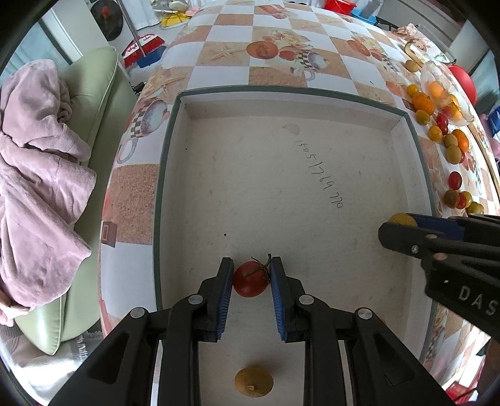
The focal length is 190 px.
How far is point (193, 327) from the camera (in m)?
0.07
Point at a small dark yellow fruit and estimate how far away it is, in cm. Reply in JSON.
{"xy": [259, 378], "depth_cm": 9.9}
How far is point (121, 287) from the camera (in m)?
0.12
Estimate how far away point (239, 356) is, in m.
0.12
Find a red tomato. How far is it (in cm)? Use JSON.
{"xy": [250, 278], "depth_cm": 11.2}
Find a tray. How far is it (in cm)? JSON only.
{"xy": [299, 175], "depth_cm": 14.2}
